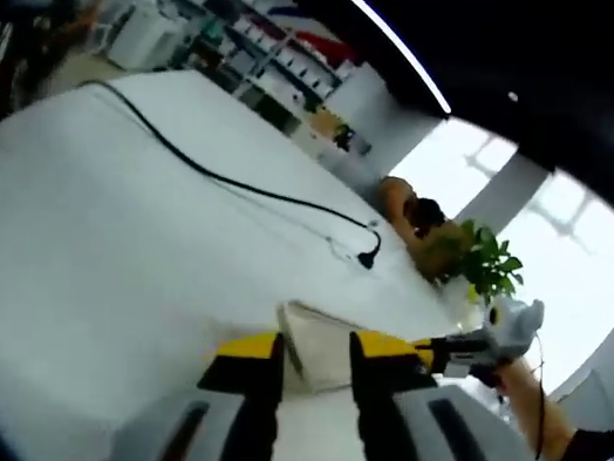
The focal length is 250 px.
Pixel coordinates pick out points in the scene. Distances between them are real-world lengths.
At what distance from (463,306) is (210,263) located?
2.919 ft

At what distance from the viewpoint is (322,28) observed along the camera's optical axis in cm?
347.7

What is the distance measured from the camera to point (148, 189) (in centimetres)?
17.7

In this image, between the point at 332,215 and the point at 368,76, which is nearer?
the point at 332,215

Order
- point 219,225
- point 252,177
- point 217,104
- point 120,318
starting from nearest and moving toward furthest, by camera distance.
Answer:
1. point 120,318
2. point 219,225
3. point 252,177
4. point 217,104

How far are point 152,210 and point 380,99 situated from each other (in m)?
5.279

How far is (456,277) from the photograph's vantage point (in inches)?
32.70

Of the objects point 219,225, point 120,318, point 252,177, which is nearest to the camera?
point 120,318

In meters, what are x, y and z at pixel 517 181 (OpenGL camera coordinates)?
(2.492, 0.576, -2.087)

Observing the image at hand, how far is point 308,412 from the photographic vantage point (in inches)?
5.42

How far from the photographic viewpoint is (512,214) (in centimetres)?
203.5

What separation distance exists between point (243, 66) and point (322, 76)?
4.911 feet

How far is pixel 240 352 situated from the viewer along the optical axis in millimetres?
90

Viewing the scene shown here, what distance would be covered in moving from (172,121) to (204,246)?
22.3 centimetres

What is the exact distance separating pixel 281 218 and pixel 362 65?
196.26 inches

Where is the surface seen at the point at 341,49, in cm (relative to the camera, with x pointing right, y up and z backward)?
(61.7, 344.7, -375.3)

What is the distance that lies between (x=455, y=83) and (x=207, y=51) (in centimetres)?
394.1

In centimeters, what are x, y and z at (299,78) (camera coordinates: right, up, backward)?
(-17.1, 279.4, -391.1)

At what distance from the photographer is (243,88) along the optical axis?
233.2 cm

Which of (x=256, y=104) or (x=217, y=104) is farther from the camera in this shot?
(x=256, y=104)

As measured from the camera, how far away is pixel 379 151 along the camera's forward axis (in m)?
4.454

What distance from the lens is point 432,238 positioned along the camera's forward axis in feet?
3.064
